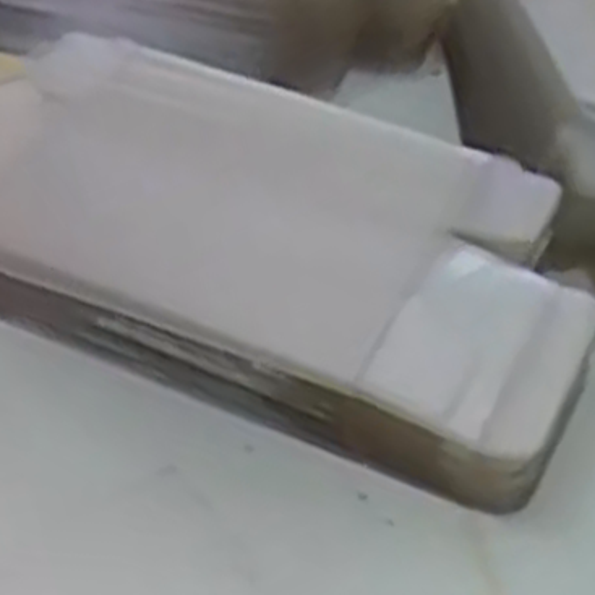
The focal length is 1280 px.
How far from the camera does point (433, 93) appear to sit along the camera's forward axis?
0.480 metres

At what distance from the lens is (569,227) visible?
0.360 meters

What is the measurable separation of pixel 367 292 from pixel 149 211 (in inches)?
2.63

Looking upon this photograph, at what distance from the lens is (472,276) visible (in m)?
0.326

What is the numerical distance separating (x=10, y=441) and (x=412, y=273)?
0.368 feet

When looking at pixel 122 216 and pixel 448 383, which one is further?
pixel 122 216

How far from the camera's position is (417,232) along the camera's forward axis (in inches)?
13.10

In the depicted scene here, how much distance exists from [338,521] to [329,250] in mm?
68

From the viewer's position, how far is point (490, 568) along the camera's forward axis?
1.017 feet

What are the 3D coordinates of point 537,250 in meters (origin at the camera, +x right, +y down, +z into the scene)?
(0.063, -0.012, 0.339)

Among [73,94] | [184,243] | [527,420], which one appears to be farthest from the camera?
[73,94]

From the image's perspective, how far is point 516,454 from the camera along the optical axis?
0.300m

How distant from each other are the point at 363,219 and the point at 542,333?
0.054m

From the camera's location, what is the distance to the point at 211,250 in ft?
1.085

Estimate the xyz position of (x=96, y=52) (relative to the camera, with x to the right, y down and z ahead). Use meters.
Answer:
(-0.062, -0.075, 0.387)

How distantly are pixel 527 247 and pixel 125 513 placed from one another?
124 mm

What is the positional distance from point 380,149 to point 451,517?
3.98 inches

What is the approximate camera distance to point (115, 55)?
1.266 ft

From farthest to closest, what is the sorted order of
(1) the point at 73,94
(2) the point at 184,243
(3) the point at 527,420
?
(1) the point at 73,94 > (2) the point at 184,243 > (3) the point at 527,420

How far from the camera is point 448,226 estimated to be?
0.336 meters

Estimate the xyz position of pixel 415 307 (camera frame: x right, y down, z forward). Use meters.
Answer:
(0.029, 0.002, 0.316)

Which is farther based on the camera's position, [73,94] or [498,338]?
[73,94]
